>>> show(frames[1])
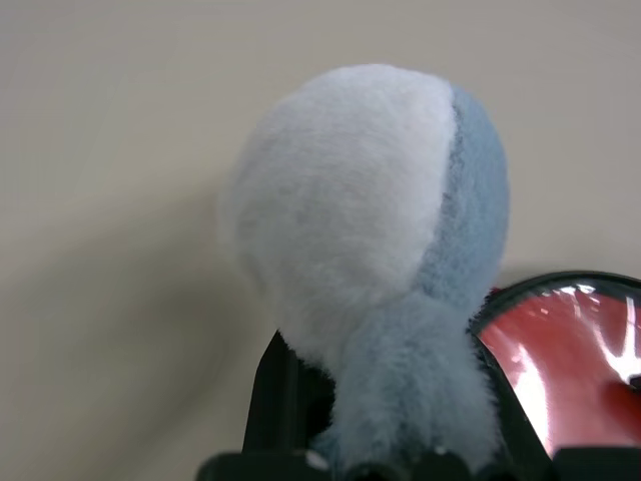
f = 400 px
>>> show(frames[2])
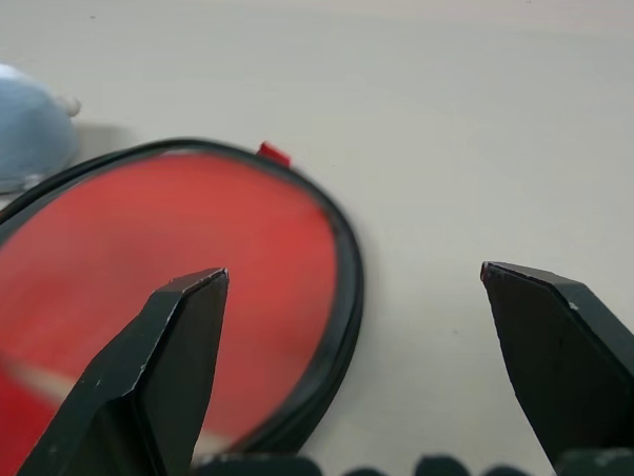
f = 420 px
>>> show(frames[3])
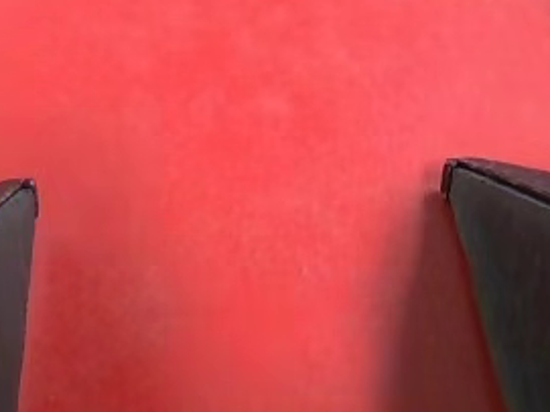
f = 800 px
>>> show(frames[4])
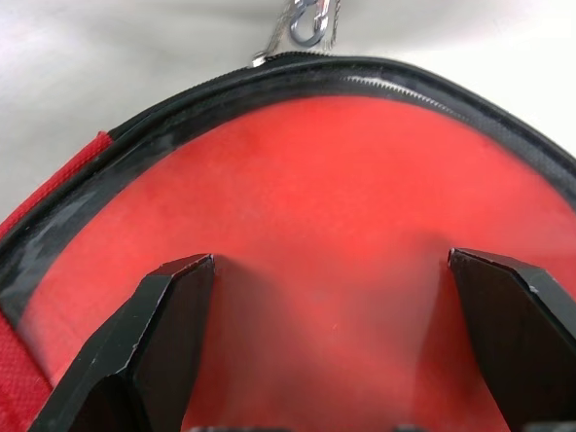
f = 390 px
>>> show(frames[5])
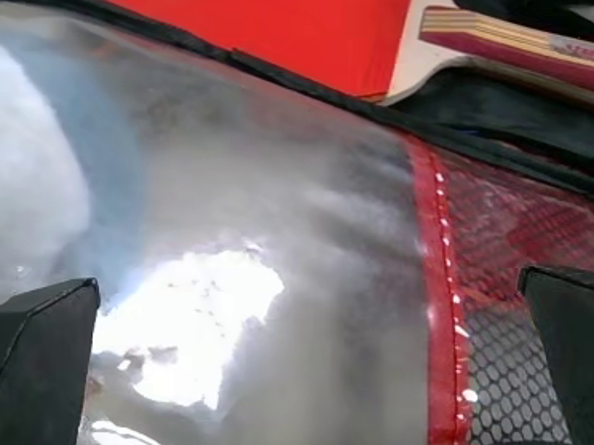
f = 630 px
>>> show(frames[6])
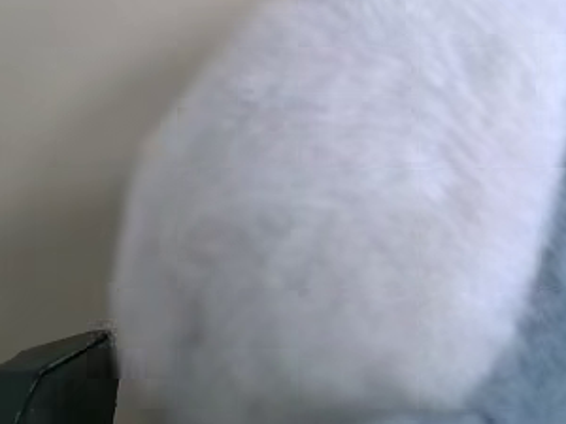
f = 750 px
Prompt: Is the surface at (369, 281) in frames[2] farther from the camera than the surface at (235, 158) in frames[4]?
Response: yes

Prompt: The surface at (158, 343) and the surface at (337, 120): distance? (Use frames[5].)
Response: 91 mm

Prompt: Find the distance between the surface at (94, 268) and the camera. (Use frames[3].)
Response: 110 mm

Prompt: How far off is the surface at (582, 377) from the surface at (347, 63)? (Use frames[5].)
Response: 172 mm

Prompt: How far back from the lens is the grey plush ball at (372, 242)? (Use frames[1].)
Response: 69 mm

